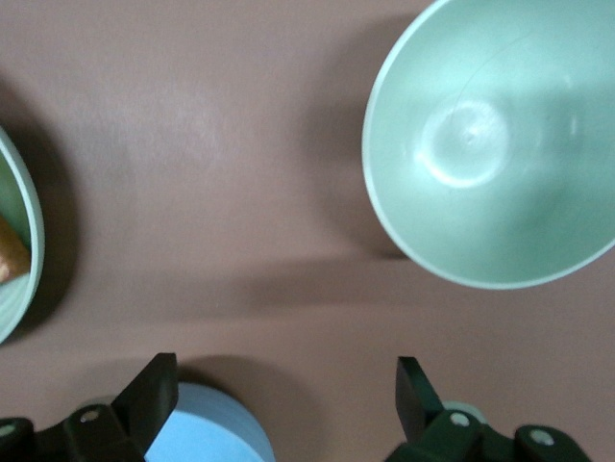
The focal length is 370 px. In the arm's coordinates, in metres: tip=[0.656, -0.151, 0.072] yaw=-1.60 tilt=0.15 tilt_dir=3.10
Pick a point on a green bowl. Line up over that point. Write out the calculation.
Green bowl: pixel (490, 132)
Spot straight below the gripper: (294, 305)
Error right in the picture: about 0.109 m
Error up in the picture: about 0.103 m
Picture right, in the arm's axes = (cos(yaw), sin(yaw)) = (cos(-1.60), sin(-1.60)) = (-0.029, -1.000)
Picture up, in the arm's axes = (-sin(yaw), cos(yaw)) = (1.000, -0.029)
Move = error right * picture right + error up * picture up = 0.109 * (-0.029, -1.000) + 0.103 * (1.000, -0.029) = (0.100, -0.112) m
Target = tip + move = (0.656, -0.151) + (0.100, -0.112) = (0.756, -0.263) m
Distance to move = sqrt(0.100^2 + (-0.112)^2) = 0.150 m
Already lined up (within 0.02 m)? 0.150 >= 0.02, so no
